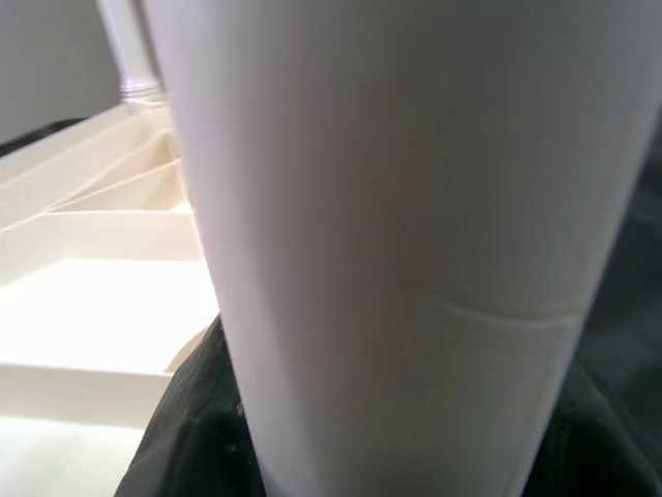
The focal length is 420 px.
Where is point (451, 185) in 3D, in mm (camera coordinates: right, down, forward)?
(13, -6, 44)

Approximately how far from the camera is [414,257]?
0.048m

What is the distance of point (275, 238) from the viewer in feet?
0.169

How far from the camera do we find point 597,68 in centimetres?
4.2

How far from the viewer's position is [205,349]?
6.9cm

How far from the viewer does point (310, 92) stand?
42mm

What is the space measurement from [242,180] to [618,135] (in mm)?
44

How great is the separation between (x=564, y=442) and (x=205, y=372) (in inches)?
2.13

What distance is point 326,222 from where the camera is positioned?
0.048 m

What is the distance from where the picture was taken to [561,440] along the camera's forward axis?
6.0 centimetres

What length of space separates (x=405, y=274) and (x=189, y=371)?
3.9 centimetres

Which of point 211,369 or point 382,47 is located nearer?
point 382,47

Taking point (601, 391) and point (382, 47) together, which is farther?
point (601, 391)

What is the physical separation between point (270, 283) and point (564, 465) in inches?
1.94

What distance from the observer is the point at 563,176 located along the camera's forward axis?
0.046 meters

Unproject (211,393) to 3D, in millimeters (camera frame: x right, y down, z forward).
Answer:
(-18, 22, 61)

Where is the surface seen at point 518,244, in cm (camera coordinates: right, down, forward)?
(2.2, 0.0, 4.8)

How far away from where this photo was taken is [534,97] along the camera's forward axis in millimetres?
41

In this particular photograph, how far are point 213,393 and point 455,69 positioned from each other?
53 millimetres
